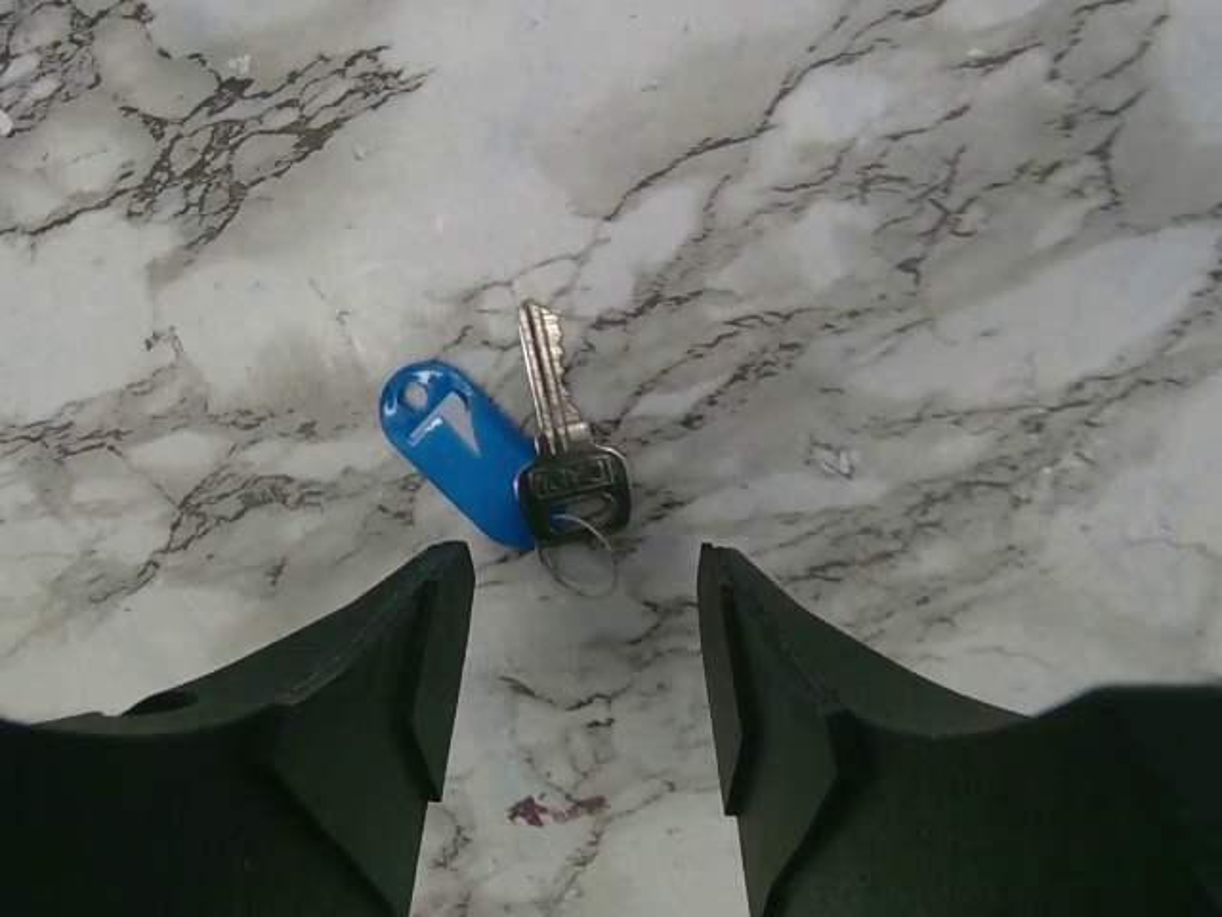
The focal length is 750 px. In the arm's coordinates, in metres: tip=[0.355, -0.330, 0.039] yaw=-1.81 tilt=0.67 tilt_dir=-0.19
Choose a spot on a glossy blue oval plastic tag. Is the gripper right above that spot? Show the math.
Glossy blue oval plastic tag: pixel (447, 428)
Spot straight below the gripper: (589, 538)
Error right in the picture ~ -0.030 m
Error up in the picture ~ 0.025 m
Picture right, in the arm's axes = (cos(yaw), sin(yaw)) = (cos(-1.81), sin(-1.81)) = (-0.237, -0.972)
Picture up, in the arm's axes = (-sin(yaw), cos(yaw)) = (0.972, -0.237)
Move = error right * picture right + error up * picture up = -0.030 * (-0.237, -0.972) + 0.025 * (0.972, -0.237) = (0.031, 0.023) m
New position = tip + move = (0.355, -0.330) + (0.031, 0.023) = (0.386, -0.307) m
Length of the move = sqrt(0.031**2 + 0.023**2) = 0.039 m
Lined up (within 0.02 m)? 0.039 >= 0.02, so no
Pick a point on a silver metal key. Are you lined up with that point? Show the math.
Silver metal key: pixel (579, 476)
Spot straight below the gripper: (589, 538)
Error right in the picture ~ -0.001 m
Error up in the picture ~ 0.014 m
Picture right, in the arm's axes = (cos(yaw), sin(yaw)) = (cos(-1.81), sin(-1.81)) = (-0.237, -0.972)
Picture up, in the arm's axes = (-sin(yaw), cos(yaw)) = (0.972, -0.237)
Move = error right * picture right + error up * picture up = -0.001 * (-0.237, -0.972) + 0.014 * (0.972, -0.237) = (0.014, -0.002) m
New position = tip + move = (0.355, -0.330) + (0.014, -0.002) = (0.369, -0.332) m
Length of the move = sqrt(0.014**2 + (-0.002)**2) = 0.014 m
Lined up (within 0.02 m)? 0.014 < 0.02, so yes
